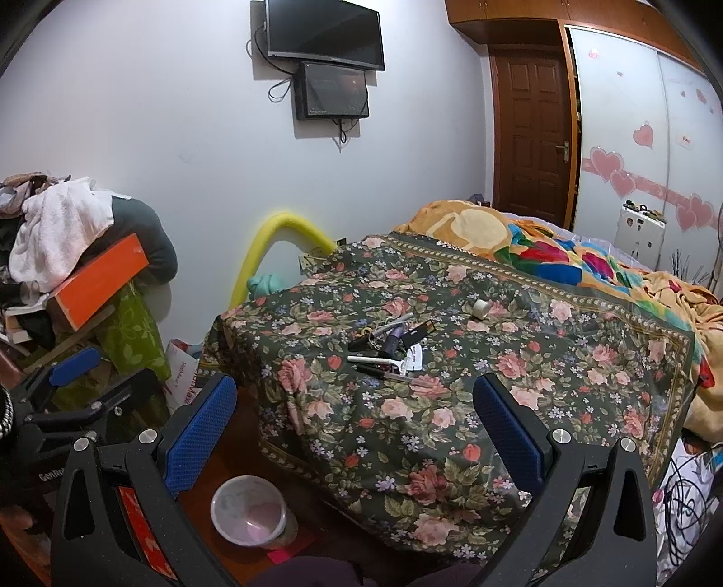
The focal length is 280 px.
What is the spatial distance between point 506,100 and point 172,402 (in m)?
3.46

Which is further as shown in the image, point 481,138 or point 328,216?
point 481,138

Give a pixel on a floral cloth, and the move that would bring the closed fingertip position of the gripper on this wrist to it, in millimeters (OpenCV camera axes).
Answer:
(452, 407), offset (144, 122, 238)

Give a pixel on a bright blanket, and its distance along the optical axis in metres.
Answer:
(542, 253), 0.740 metres

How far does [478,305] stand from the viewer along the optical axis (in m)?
0.54

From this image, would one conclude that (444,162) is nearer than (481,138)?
Yes

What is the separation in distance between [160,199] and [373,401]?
103.8cm

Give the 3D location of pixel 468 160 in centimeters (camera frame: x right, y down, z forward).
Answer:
(107.7, -128.0, 220.8)

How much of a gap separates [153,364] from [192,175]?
733 mm

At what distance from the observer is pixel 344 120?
1.25 meters

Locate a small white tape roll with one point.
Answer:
[480, 308]

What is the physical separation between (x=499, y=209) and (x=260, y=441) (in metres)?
3.06

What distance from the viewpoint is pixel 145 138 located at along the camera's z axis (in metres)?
0.69

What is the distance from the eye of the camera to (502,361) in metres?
0.43

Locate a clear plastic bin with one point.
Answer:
[250, 513]

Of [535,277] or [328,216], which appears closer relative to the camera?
[535,277]

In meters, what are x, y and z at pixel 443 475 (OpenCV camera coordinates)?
(0.114, 0.224, 0.289)

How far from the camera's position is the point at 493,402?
9.8cm

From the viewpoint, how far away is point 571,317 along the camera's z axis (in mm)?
460

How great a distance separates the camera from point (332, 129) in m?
1.23

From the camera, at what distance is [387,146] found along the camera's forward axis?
59.64 inches
